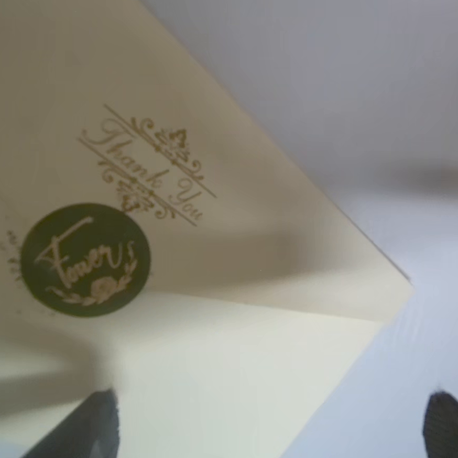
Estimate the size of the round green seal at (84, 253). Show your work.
Physical span ≈ 3.0 cm
Endpoints: (80, 203), (90, 316)
Span in pixels = sqrt((90 - 80)^2 + (316 - 203)^2) = 113 px
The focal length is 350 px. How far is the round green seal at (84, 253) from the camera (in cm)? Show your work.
Depth = focal length * physical span / span in pixels = 350 * 3.0 / 113 = 9.3 cm
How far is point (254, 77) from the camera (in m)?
0.095
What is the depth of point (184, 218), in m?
0.101
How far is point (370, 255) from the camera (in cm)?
13.3
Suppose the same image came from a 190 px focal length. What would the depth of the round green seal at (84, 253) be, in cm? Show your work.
Depth = focal length * physical span / span in pixels = 190 * 3.0 / 113 = 5.0 cm
